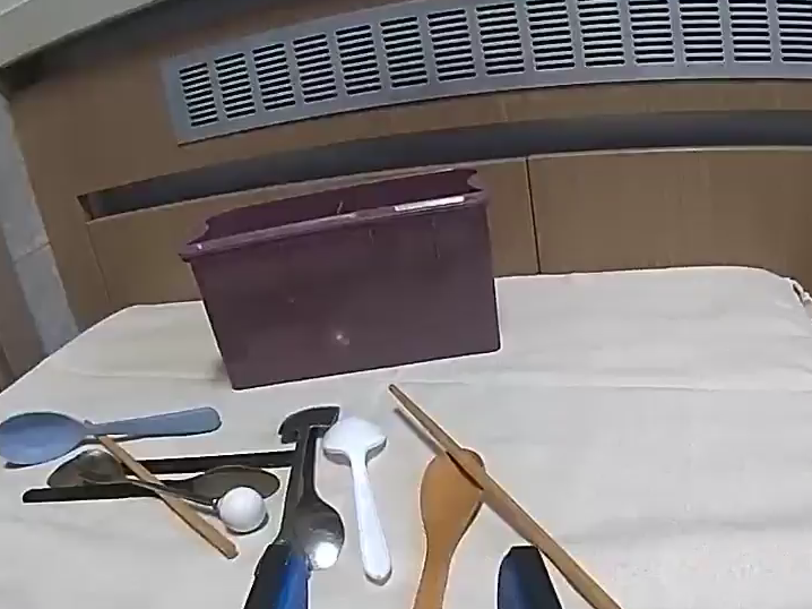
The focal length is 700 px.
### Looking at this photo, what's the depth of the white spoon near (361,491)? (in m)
Roughly 0.329m from the viewpoint.

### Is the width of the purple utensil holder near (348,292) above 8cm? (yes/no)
yes

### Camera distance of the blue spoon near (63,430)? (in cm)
Maybe 41.4cm.

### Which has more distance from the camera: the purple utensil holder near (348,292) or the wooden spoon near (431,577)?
That's the purple utensil holder.

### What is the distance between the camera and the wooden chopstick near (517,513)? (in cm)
Maybe 29.0cm.

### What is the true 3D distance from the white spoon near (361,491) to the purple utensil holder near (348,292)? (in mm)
About 142mm apart.

